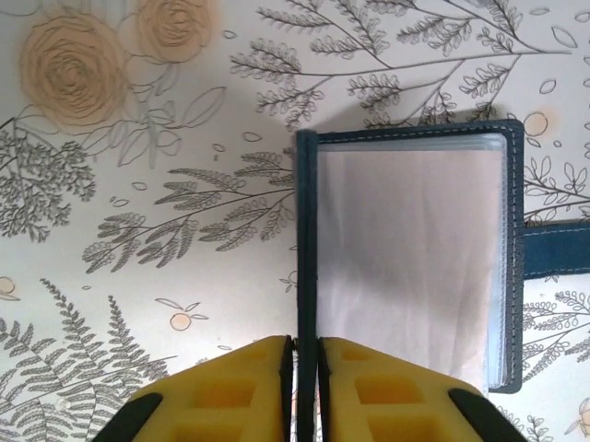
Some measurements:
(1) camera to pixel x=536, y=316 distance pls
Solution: 14.9 cm.
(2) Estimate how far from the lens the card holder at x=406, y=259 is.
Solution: 13.2 cm.
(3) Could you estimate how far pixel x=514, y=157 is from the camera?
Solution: 13.2 cm.
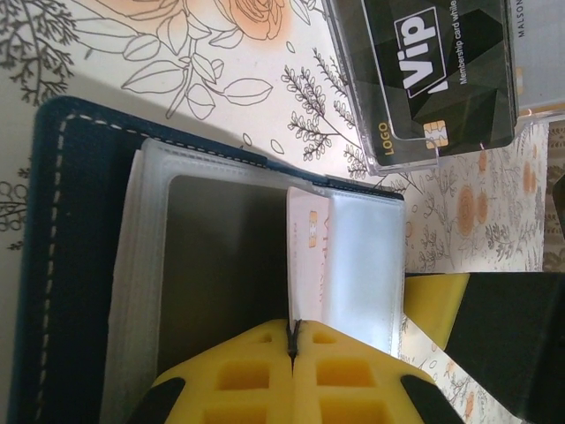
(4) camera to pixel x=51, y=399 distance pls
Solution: 7.2 cm.
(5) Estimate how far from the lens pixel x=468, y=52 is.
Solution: 12.6 cm.
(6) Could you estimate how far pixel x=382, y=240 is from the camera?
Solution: 15.4 cm.
